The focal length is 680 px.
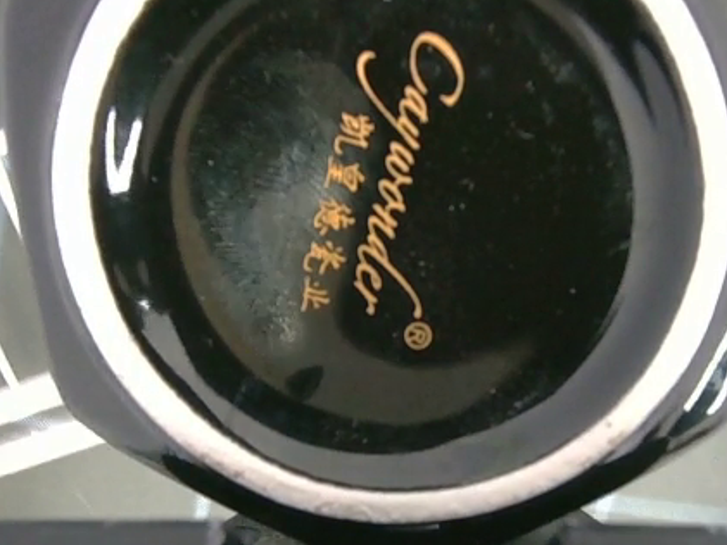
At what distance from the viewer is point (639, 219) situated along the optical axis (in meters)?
0.073

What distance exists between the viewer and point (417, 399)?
77mm

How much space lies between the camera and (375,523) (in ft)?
0.233

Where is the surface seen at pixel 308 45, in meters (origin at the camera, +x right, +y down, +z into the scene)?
(-0.006, -0.025, 0.077)

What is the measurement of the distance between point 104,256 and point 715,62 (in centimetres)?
6.6

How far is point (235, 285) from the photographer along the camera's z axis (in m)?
0.080

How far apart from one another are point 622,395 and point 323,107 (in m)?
0.046

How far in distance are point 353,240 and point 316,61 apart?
2.0 cm

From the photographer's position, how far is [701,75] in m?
0.067

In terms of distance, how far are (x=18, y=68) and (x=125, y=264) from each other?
0.88 inches

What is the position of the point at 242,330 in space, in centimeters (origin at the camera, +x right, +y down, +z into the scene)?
(-1.4, 0.7, 7.9)

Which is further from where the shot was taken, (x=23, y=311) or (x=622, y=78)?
(x=23, y=311)

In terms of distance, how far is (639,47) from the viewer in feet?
0.227

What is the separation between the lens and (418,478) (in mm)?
72

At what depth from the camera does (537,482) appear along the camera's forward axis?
0.070m

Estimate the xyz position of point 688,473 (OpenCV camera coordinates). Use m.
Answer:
(0.180, 0.112, 0.353)

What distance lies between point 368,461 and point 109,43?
0.051 metres

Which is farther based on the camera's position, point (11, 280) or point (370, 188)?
point (11, 280)

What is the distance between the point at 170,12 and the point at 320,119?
0.018 m

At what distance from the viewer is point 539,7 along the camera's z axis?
73mm

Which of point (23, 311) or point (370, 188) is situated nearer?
point (370, 188)
